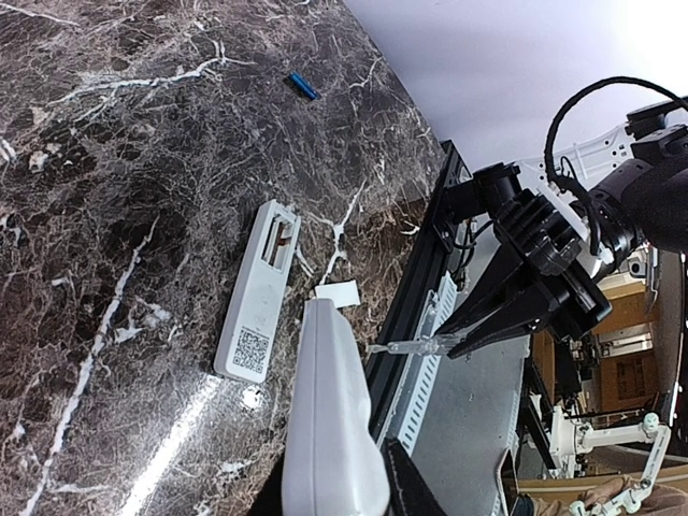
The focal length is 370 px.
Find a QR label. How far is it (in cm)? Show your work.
Pixel: (252, 346)
Edges: (247, 368), (255, 333)
Size in pixels = √((255 - 247)² + (368 - 333)²) = 36 px
Actual size ≈ 2.6 cm
Depth = focal length × actual size / size in pixels = 370 × 2.6 / 36 = 26.7 cm
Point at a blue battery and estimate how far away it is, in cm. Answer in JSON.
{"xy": [297, 80], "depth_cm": 39.5}
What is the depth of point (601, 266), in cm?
19.6
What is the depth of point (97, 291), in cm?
20.0
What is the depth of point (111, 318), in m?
0.203
